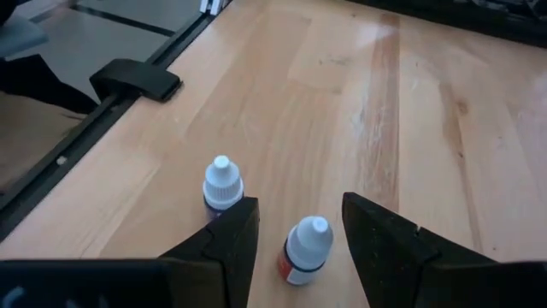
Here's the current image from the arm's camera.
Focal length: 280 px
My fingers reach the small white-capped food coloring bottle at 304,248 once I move 0mm right, 13mm down and 11mm back.
